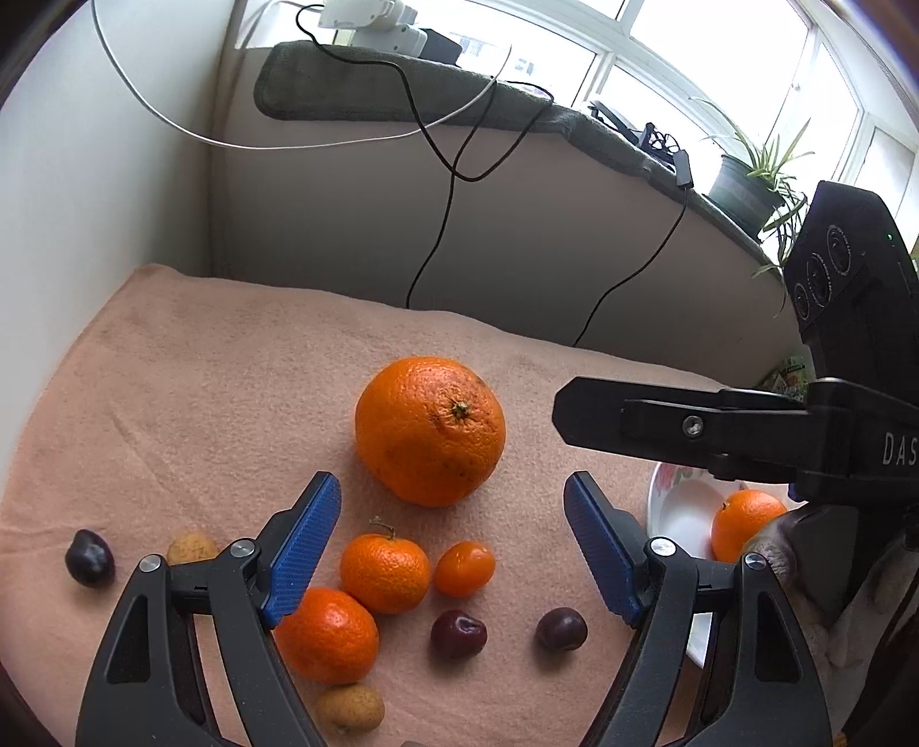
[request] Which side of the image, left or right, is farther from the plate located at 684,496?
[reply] Left
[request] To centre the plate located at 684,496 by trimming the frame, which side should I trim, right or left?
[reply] Left
